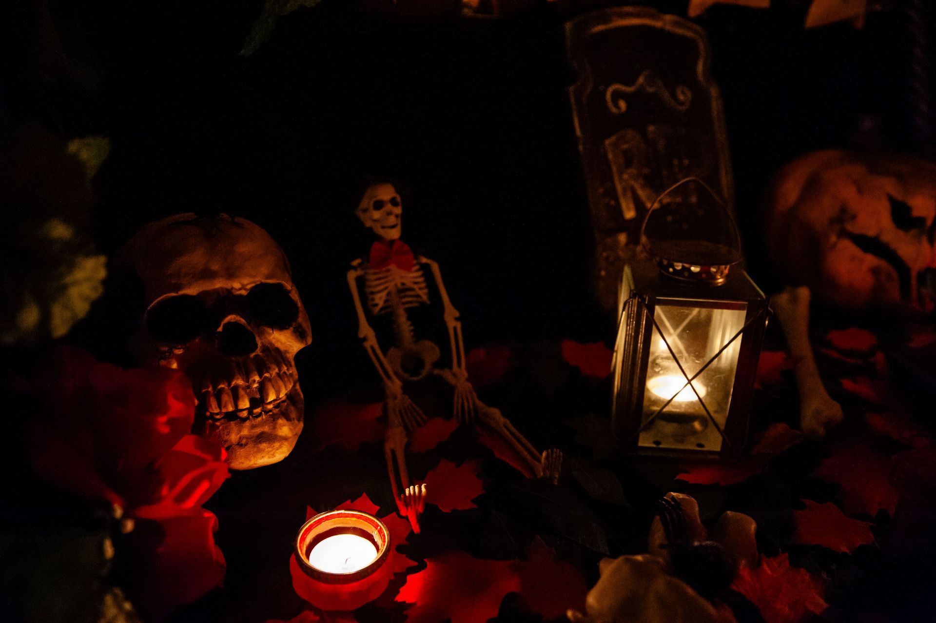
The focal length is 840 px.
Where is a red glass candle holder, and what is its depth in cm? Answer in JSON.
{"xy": [341, 582], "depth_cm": 43.9}
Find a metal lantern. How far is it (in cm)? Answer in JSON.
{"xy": [687, 331], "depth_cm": 53.9}
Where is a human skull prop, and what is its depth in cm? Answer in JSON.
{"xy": [224, 328], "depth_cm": 50.9}
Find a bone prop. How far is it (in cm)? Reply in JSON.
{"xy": [806, 363], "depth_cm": 62.7}
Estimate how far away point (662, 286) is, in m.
0.523
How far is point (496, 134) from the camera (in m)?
0.632
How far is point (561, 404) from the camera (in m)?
0.608
